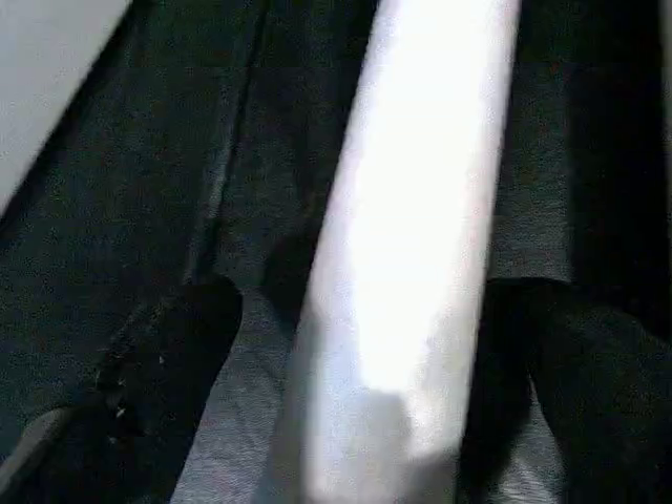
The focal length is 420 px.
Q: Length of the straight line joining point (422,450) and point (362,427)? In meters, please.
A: 0.011
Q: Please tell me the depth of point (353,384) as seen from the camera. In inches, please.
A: 2.8
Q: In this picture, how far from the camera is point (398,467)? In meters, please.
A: 0.071
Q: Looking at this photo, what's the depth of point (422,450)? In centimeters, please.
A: 7.1
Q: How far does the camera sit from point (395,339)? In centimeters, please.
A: 7.3
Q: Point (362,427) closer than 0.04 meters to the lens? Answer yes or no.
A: No.
